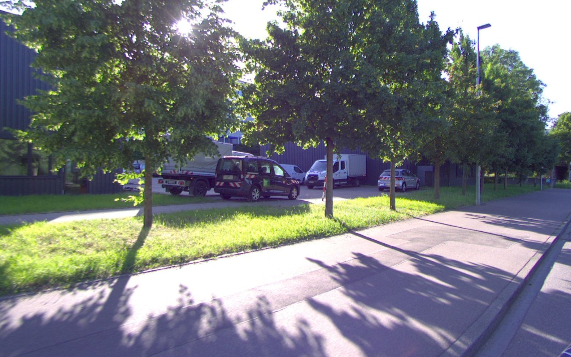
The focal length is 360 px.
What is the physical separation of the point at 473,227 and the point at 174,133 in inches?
317

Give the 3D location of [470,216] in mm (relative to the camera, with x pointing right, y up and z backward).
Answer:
(6468, -1257, -12519)

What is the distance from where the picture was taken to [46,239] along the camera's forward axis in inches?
258

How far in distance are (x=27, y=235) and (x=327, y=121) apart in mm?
6284

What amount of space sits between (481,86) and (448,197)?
22.1ft

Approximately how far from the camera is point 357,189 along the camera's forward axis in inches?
968

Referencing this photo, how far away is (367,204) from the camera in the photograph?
14.2 meters

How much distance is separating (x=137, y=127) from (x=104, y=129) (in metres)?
0.65

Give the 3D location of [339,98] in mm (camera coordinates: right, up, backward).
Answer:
(1223, 1745, -8127)

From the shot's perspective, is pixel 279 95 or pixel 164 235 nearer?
pixel 164 235

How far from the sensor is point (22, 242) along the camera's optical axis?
6084 millimetres

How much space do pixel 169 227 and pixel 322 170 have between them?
18467 mm

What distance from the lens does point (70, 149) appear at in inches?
247

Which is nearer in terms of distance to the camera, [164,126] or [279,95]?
[164,126]

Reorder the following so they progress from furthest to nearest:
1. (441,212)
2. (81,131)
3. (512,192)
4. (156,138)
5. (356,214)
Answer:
(512,192) > (441,212) > (356,214) > (156,138) > (81,131)

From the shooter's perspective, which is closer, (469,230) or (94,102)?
(94,102)

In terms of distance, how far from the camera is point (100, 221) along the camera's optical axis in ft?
27.6

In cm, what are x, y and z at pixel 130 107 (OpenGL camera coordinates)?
(-283, 125, -656)

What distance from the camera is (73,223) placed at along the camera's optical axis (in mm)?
7919

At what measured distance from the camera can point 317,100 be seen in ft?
29.1

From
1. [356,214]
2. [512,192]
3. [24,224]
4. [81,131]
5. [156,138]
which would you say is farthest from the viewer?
[512,192]

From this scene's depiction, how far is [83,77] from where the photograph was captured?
6569mm

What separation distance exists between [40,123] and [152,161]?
8.19 ft
